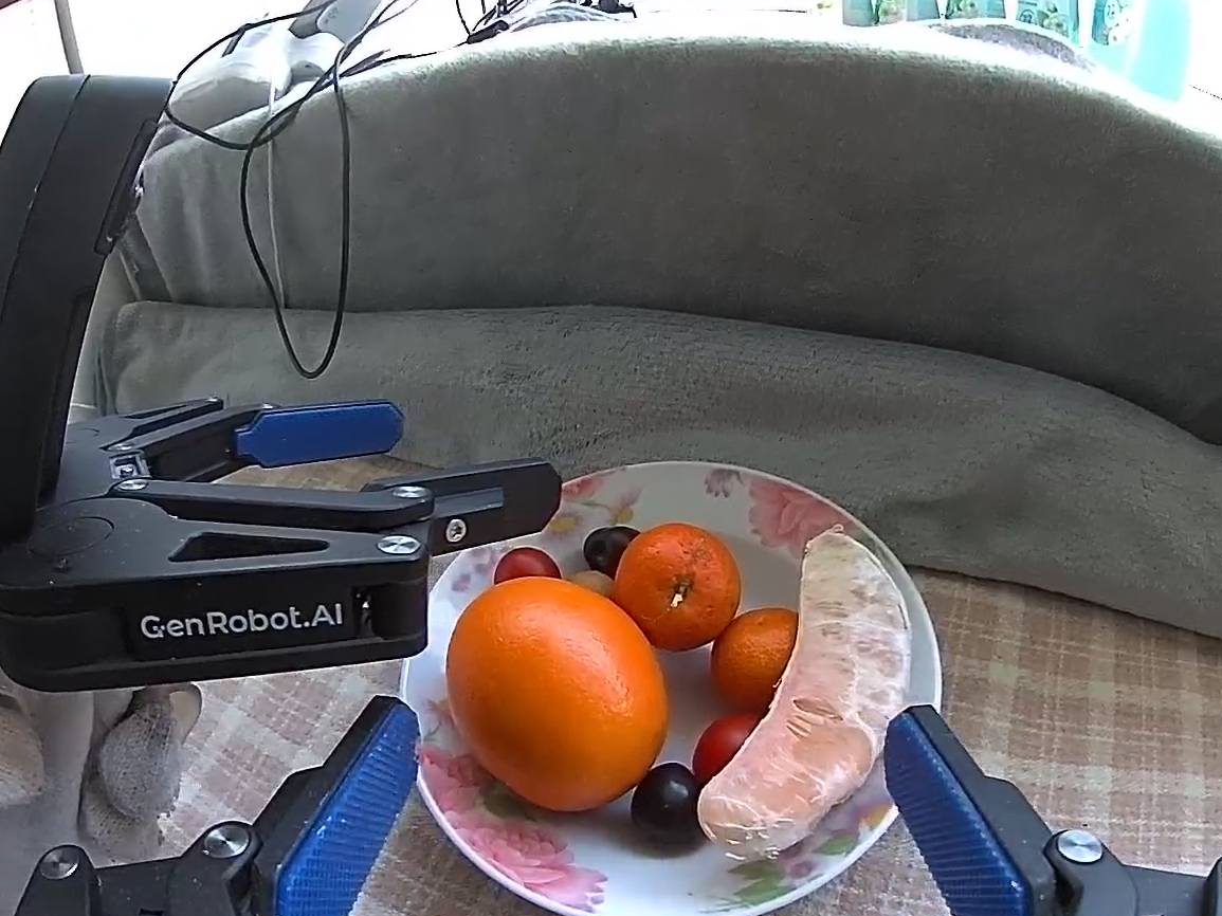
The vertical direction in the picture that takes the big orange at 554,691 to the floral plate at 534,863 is down.
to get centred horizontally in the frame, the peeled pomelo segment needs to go left.
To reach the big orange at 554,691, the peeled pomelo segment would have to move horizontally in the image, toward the left.
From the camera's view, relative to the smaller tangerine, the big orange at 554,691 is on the left.
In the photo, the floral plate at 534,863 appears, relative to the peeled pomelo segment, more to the left.
